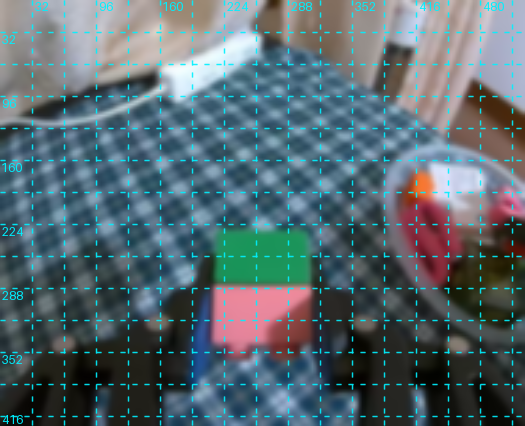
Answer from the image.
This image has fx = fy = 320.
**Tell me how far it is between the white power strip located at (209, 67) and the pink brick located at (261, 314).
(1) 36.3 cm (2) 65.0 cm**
(1) 36.3 cm

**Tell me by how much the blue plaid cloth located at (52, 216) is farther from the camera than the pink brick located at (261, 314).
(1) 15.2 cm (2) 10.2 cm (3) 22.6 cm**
(1) 15.2 cm

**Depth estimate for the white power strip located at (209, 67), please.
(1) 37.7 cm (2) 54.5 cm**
(1) 37.7 cm

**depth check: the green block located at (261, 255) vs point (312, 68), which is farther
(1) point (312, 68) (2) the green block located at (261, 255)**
(1) point (312, 68)

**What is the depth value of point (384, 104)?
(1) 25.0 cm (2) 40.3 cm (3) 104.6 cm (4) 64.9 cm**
(2) 40.3 cm

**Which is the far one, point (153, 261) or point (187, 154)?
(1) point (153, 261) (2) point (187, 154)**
(2) point (187, 154)

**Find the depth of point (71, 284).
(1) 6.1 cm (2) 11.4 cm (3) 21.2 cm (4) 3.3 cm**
(3) 21.2 cm

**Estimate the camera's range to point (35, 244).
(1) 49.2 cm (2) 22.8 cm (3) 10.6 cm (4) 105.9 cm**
(2) 22.8 cm

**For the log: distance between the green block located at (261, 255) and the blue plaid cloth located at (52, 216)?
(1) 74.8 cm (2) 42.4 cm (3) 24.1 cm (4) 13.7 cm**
(3) 24.1 cm

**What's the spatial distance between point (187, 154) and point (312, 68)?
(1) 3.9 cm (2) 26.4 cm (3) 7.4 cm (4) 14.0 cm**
(2) 26.4 cm

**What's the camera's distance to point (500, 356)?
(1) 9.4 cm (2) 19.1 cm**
(2) 19.1 cm

